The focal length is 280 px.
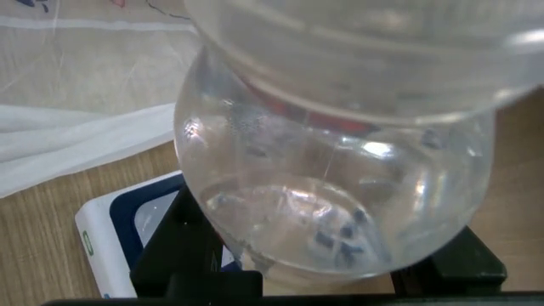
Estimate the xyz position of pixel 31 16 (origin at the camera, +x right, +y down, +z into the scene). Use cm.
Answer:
(-21.1, -11.9, 24.0)

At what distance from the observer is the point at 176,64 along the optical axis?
0.290 metres

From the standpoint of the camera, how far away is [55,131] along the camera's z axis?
0.211 metres

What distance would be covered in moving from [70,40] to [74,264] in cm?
19.7

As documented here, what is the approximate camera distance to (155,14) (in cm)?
30.6

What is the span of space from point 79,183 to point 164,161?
6.7 cm

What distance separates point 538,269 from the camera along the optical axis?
325 mm

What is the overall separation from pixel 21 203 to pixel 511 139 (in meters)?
0.471

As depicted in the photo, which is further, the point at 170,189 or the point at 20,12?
the point at 20,12

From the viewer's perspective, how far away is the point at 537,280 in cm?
32.8

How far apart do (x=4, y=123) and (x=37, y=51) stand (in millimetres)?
76

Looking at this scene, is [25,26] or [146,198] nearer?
[146,198]

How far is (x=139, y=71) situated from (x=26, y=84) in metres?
0.089

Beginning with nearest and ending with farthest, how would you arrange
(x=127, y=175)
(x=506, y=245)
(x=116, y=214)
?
(x=116, y=214)
(x=127, y=175)
(x=506, y=245)

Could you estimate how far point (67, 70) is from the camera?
0.795ft

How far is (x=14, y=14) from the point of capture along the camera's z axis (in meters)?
0.235

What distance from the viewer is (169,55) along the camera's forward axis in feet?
0.961

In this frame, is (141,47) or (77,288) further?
(141,47)

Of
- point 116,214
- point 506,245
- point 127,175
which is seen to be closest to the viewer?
point 116,214

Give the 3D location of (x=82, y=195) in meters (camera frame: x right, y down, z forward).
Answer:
(-0.144, 0.033, 0.209)

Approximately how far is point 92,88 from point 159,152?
8.3 centimetres

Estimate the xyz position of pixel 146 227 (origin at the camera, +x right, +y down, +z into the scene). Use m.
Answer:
(-0.077, 0.046, 0.169)

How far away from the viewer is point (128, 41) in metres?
0.280
